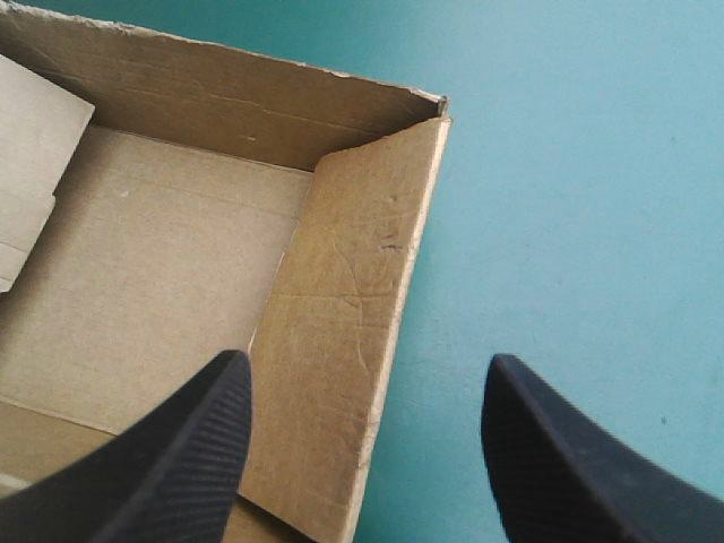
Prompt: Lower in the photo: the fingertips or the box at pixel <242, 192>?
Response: In the photo, the fingertips appear lower than the box at pixel <242, 192>.

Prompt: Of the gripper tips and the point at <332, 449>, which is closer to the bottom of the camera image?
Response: The point at <332, 449> is nearer the bottom of the camera image than the gripper tips.

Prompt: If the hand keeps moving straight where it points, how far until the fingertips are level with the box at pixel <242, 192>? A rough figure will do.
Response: I'd say 21 centimeters.

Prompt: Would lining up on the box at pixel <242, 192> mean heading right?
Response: No.

